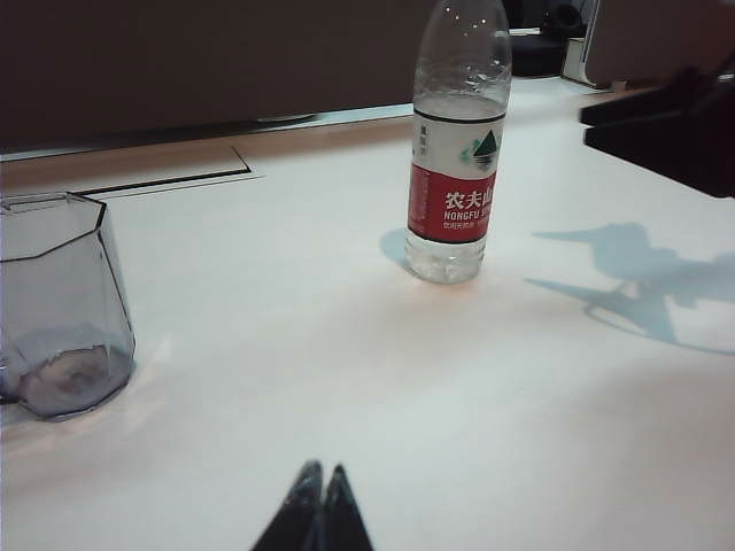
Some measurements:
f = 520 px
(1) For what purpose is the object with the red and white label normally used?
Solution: Holding drinking water.
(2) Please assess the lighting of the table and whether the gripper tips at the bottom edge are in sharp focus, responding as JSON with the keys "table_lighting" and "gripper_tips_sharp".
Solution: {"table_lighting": "bright", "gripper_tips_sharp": false}
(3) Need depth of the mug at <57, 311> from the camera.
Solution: 25cm
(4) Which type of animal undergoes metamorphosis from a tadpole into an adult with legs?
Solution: A frog undergoes metamorphosis from a tadpole into an adult with legs.
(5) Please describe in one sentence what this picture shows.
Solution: A clear plastic bottle with a red and white label and a transparent, faceted cup stand on a white table, with dark gripper parts visible at the bottom and right edges.
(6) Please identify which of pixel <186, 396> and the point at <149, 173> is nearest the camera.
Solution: pixel <186, 396>
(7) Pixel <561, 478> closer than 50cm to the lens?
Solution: yes
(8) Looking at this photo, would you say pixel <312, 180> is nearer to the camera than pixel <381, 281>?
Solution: no
